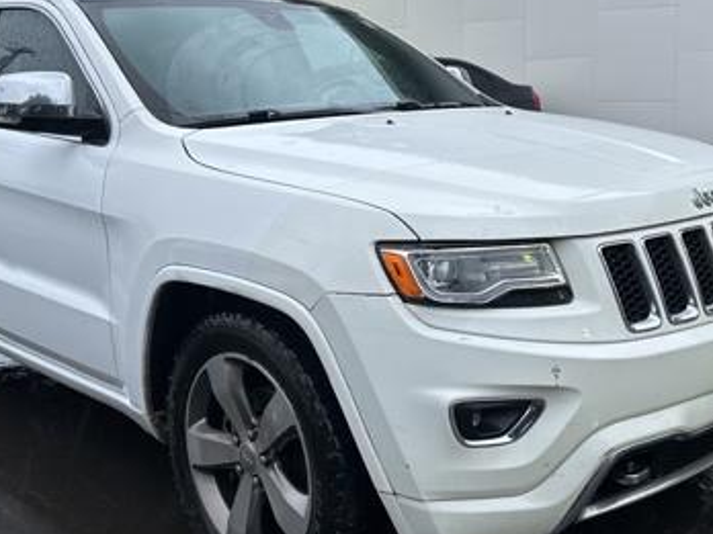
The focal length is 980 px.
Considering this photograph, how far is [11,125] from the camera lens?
318 centimetres

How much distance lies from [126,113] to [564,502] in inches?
68.8

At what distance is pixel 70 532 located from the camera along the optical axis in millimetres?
3300

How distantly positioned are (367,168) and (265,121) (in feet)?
2.29

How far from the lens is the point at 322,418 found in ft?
7.82

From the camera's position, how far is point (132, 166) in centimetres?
292

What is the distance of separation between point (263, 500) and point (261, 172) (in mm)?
922

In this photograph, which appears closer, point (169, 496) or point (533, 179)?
point (533, 179)

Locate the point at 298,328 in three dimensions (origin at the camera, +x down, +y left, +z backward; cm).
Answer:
(16, 15, -250)

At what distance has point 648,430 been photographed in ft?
7.44

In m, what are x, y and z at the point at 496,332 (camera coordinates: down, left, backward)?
(0.15, -0.32, -2.19)

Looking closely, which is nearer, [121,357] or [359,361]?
[359,361]

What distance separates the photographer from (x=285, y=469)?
2.71m

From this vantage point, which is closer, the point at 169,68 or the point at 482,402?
the point at 482,402

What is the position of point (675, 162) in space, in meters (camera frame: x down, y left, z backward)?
(-0.30, -0.91, -2.77)

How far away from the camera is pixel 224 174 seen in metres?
2.64

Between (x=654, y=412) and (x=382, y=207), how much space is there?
803 mm

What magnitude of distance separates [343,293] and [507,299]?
14.9 inches

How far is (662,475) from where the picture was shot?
2444mm

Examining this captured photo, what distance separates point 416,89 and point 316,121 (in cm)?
76

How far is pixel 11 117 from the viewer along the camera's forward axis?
3115mm
